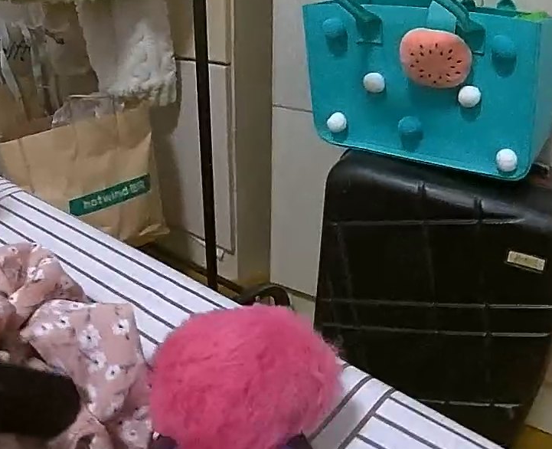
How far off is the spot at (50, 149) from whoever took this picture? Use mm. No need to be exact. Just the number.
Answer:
1039
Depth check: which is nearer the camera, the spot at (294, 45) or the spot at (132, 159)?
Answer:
spot at (294, 45)
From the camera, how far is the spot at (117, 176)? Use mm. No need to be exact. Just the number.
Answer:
1130
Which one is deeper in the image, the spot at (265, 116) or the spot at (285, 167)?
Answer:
spot at (265, 116)
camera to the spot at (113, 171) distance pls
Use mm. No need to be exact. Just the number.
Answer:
1123
